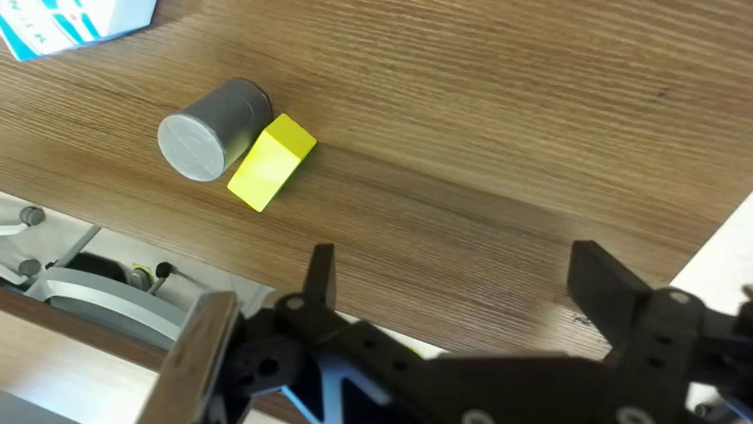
Judging by the image, how wide do you think the yellow block at x=270, y=167 is?
[A] 30 mm [B] 14 mm
A
distance from the milk carton at x=76, y=26 to the table at x=529, y=118?
[A] 372 mm [B] 532 mm [C] 260 mm
C
How long is the yellow block at x=270, y=167, as best you can tell?
[A] 266 mm [B] 103 mm [C] 166 mm [D] 64 mm
D
How far off is the yellow block at x=270, y=167 from whoever took this picture?
[A] 273 mm [B] 472 mm
A
How far into the scene is the table at x=529, y=118, counting from the camera?
[A] 112 mm [B] 24 mm [C] 243 mm [D] 52 mm
C
